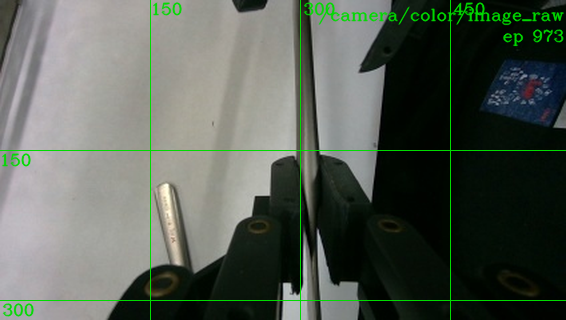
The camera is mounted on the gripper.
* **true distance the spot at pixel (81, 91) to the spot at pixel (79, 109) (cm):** 1.3
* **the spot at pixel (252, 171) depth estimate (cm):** 19.1
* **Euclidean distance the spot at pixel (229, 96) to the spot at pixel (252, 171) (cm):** 5.4
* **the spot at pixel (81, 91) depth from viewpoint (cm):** 19.6
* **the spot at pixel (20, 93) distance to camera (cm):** 19.5
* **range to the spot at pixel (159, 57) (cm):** 20.0
